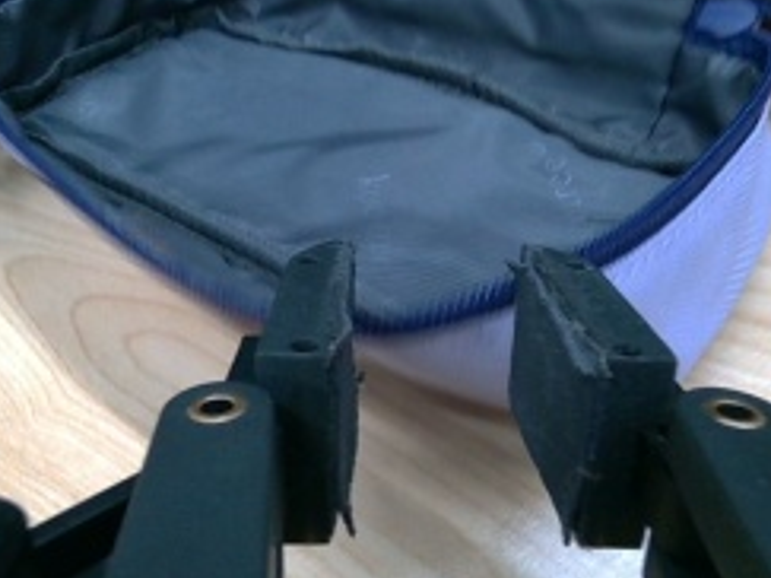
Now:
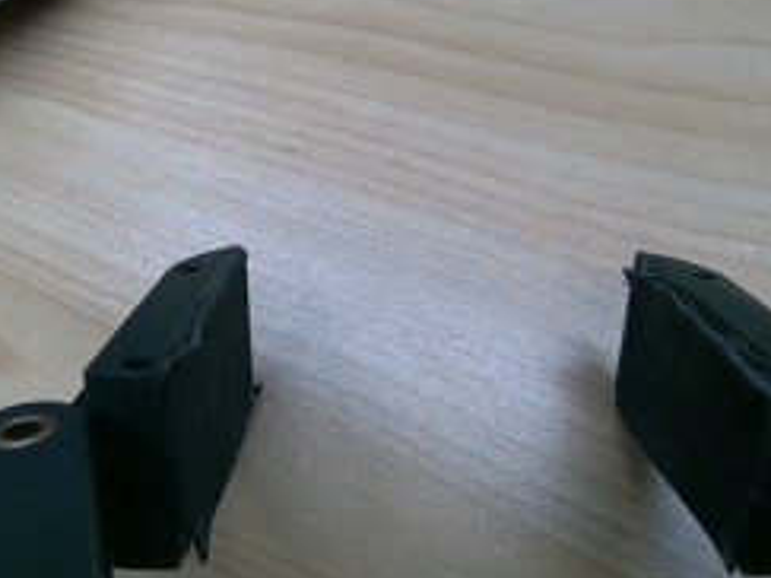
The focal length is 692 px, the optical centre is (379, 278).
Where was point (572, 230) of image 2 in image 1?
out of view
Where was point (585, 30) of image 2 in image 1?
out of view
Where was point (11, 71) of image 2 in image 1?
hidden
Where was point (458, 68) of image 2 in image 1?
out of view
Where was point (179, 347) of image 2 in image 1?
on the gripper
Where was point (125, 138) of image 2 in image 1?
out of view
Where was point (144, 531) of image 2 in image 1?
on the gripper
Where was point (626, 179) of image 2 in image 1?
out of view
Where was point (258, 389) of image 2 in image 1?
on the gripper
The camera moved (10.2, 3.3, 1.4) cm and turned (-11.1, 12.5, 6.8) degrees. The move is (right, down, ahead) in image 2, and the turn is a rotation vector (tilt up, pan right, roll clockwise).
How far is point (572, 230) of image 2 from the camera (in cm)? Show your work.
In image 1: out of view, so can't triangulate
Depth by eye ≈ 12.1 cm
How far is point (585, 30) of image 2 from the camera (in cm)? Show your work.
In image 1: out of view, so can't triangulate
Depth by eye ≈ 14.6 cm
